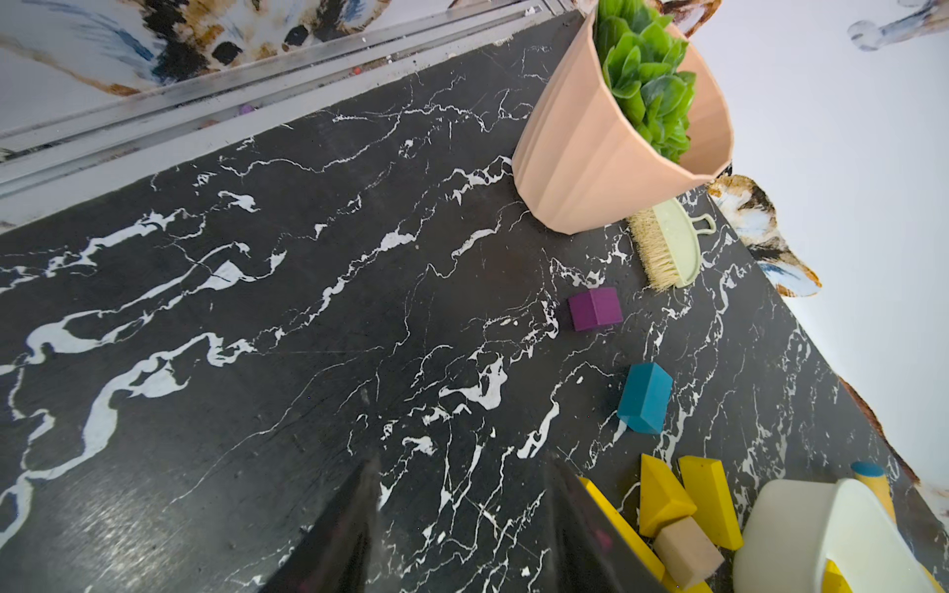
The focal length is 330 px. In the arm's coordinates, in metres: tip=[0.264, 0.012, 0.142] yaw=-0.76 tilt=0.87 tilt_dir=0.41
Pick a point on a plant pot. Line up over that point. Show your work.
Plant pot: at (591, 174)
Spot straight below the gripper: (375, 436)
Offset right in the picture ≈ 0.119 m
Offset up in the picture ≈ 0.160 m
Picture right, in the arm's axes = (cos(yaw), sin(yaw)) = (cos(-0.76), sin(-0.76)) = (0.725, -0.689)
Picture up, in the arm's axes = (-sin(yaw), cos(yaw)) = (0.689, 0.725)
Move = offset right × picture right + offset up × picture up = 0.119 × (0.725, -0.689) + 0.160 × (0.689, 0.725) = (0.197, 0.034) m
New position = tip + move = (0.264, 0.012) + (0.197, 0.034) = (0.461, 0.046) m
Distance to move = √(0.197² + 0.034²) = 0.200 m
Already lined up (within 0.02 m)? 0.200 ≥ 0.02, so no
